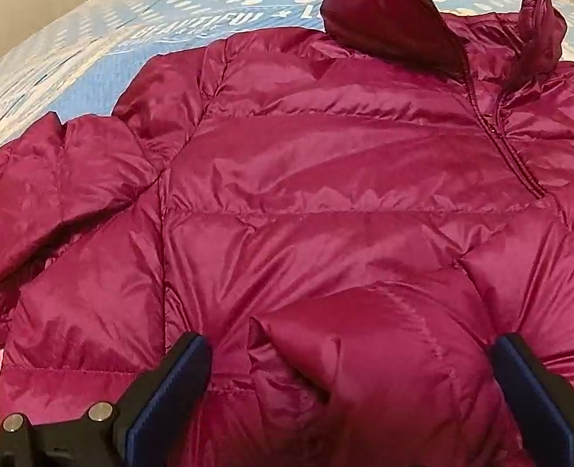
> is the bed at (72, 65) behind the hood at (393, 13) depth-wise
Yes
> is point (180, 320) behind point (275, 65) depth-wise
No
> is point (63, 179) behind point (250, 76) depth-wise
No
